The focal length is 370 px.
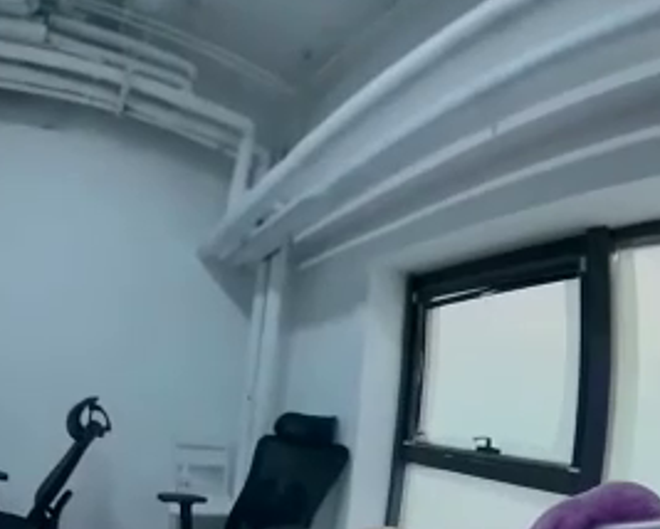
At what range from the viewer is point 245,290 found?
2570 mm

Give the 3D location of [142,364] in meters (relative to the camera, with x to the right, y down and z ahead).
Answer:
(-1.113, 0.537, 2.004)

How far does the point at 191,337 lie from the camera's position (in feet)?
7.329

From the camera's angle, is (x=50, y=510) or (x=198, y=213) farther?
(x=198, y=213)

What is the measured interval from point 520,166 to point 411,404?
110.9 cm

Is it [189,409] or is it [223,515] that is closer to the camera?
[223,515]

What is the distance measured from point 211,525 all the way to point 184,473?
34.1 cm

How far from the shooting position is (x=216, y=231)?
7.284ft

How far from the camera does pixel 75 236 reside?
2004 mm

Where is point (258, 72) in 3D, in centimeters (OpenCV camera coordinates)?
(-41.9, -121.3, 237.7)

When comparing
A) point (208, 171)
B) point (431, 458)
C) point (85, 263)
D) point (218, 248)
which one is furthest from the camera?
point (208, 171)

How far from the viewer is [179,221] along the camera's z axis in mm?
2425

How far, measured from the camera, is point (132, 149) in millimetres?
2379

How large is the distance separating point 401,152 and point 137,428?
6.427ft

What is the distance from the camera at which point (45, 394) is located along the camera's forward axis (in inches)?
64.07

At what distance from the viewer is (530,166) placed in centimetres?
131.6

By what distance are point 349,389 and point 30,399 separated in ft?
5.626

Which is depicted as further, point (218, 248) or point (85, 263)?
point (218, 248)

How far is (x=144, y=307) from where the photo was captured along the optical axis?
6.959ft

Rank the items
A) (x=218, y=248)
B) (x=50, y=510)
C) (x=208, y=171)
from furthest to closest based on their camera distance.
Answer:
(x=208, y=171) → (x=218, y=248) → (x=50, y=510)

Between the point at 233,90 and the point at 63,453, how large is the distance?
2.618 m

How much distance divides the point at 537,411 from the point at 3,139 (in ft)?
10.257

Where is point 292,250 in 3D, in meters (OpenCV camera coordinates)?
(-0.223, -0.087, 2.351)
